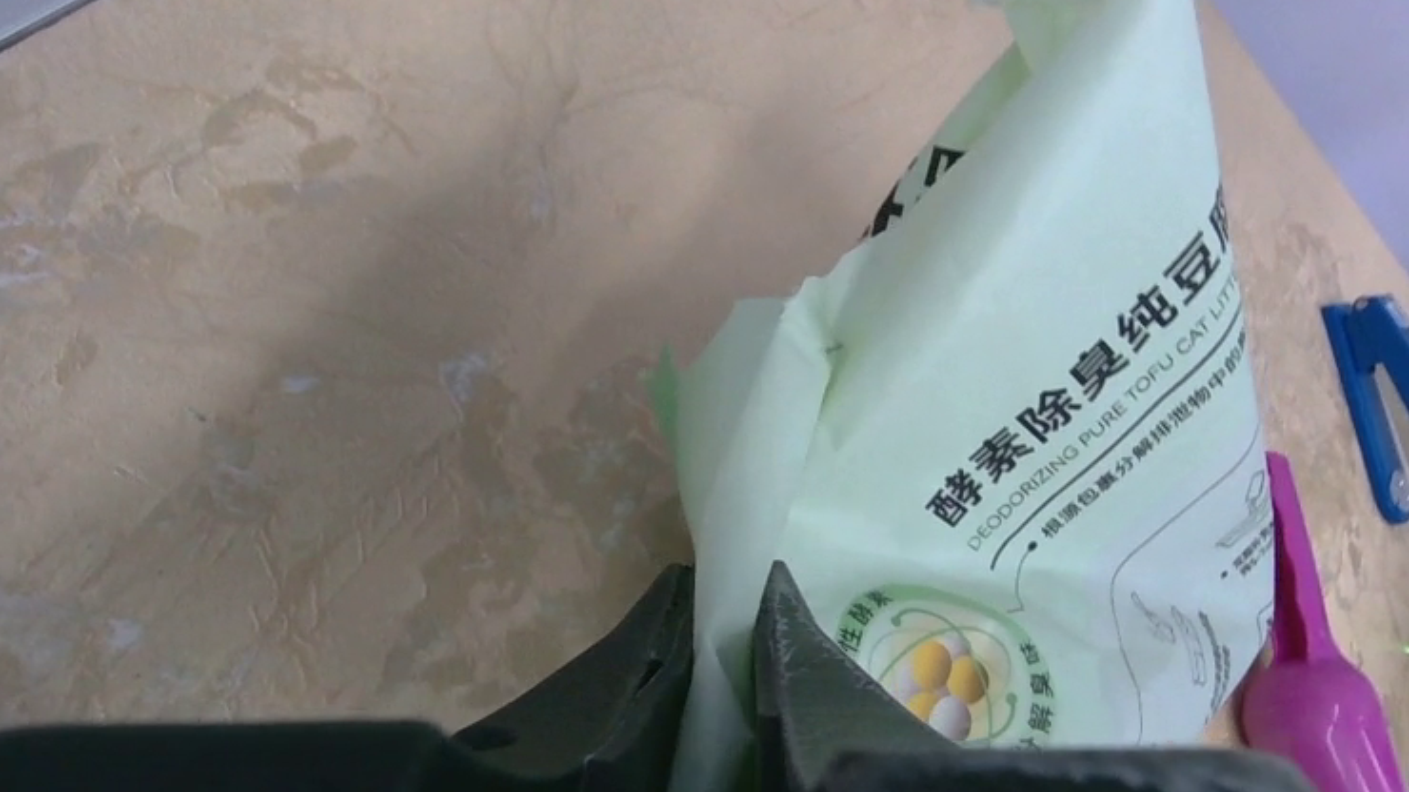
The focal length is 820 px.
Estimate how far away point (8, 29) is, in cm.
21.5
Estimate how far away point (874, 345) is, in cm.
15.6
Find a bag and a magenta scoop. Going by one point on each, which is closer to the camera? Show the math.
Bag: at (960, 425), depth ≈ 16.4 cm
Magenta scoop: at (1314, 711), depth ≈ 38.1 cm
Comparison: 16.4 < 38.1
Answer: bag
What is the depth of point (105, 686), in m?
0.20
